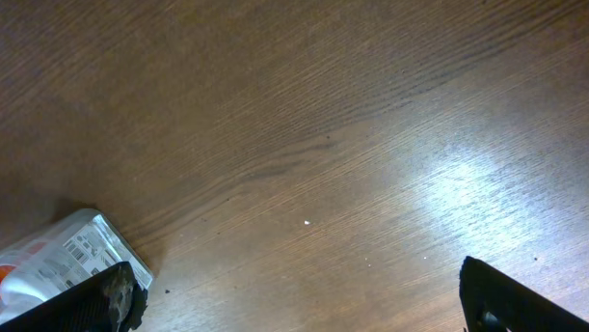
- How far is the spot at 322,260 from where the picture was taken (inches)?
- 13.2in
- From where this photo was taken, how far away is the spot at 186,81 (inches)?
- 10.5in
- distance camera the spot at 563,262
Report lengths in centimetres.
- 33.7cm
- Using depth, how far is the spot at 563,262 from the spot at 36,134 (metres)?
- 0.547m
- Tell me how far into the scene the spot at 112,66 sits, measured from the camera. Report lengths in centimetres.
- 26.3cm
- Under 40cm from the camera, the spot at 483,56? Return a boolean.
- true
